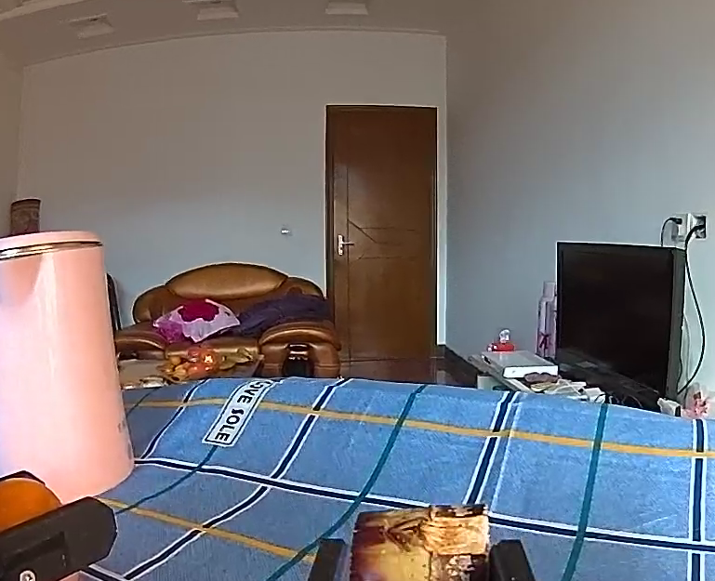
Input: what depth is the surface at 398,155 at
Use m. Reply in plain English.
Output: 4.5 m from the camera.
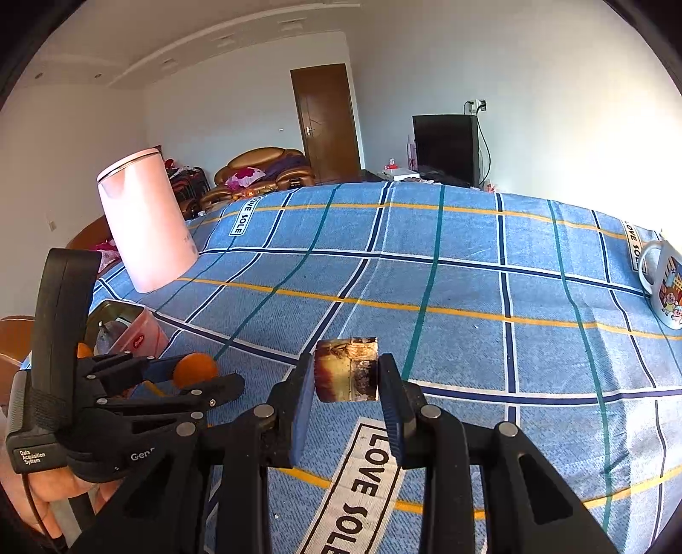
Input: what depth is the short brown-and-cream cylinder chunk at 346,369 at
Use m. Reply in plain English.
Output: 0.1 m from the camera.
